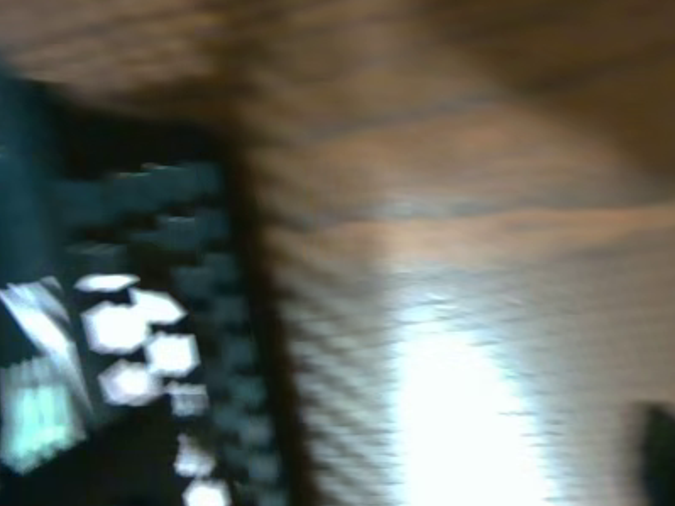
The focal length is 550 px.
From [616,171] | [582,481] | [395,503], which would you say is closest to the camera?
[616,171]

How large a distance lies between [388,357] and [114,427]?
99 mm

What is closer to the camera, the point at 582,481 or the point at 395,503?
the point at 582,481

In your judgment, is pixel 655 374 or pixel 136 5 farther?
pixel 136 5

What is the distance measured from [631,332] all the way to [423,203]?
0.070 m

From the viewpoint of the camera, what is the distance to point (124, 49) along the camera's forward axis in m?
0.175

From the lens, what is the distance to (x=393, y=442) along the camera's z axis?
0.179 meters

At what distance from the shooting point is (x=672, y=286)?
0.142 m

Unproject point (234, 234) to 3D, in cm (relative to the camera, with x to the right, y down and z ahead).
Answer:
(-3.1, -0.6, 17.3)

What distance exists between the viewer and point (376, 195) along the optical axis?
162 mm

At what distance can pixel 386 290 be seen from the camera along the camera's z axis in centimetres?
16.8

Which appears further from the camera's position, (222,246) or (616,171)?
(222,246)

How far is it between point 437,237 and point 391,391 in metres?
0.053

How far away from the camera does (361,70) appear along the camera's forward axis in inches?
6.08

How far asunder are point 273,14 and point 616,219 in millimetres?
113

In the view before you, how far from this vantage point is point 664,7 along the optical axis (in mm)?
127

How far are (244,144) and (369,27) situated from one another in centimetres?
5.1

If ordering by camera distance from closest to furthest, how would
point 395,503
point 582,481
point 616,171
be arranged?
point 616,171
point 582,481
point 395,503

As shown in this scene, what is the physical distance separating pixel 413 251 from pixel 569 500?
0.092 m

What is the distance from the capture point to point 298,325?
0.179m

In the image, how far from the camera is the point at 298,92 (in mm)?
161

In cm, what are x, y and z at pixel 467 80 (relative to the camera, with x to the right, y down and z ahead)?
(3.6, -4.7, 14.6)

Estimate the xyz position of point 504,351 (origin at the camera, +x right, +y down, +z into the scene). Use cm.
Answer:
(5.0, 2.9, 16.1)
